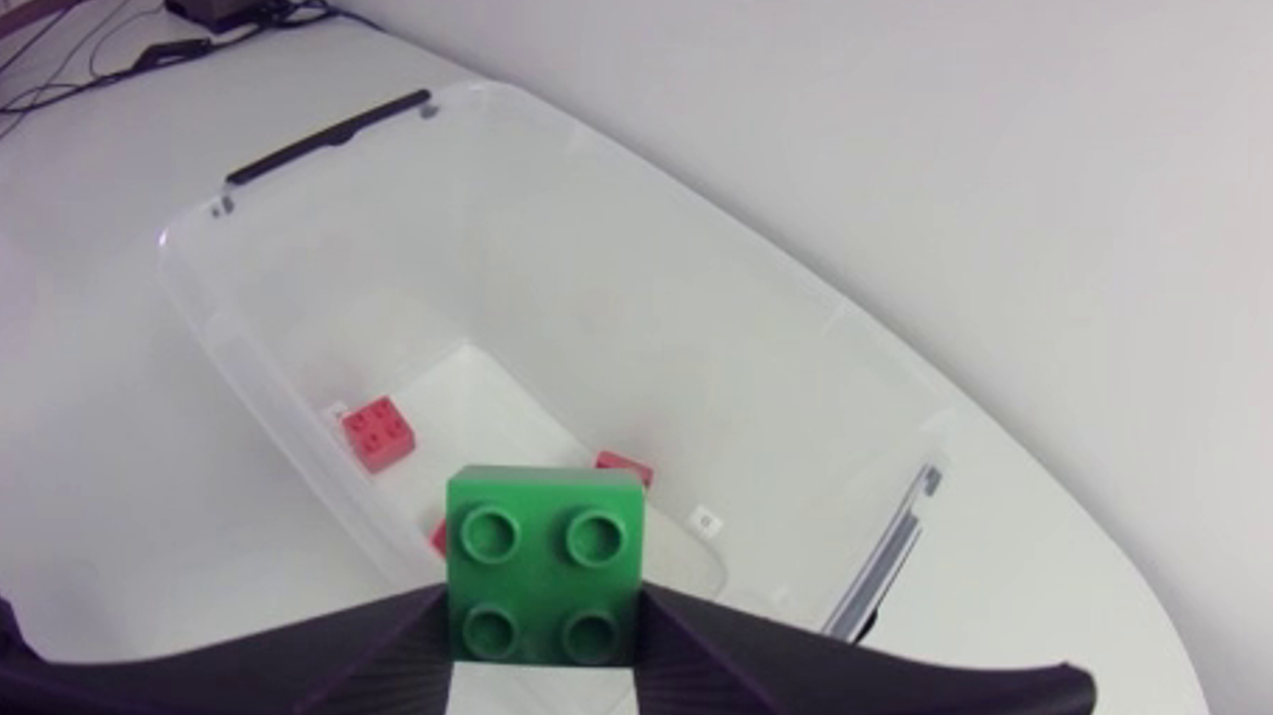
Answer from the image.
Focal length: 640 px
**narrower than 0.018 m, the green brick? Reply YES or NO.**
NO

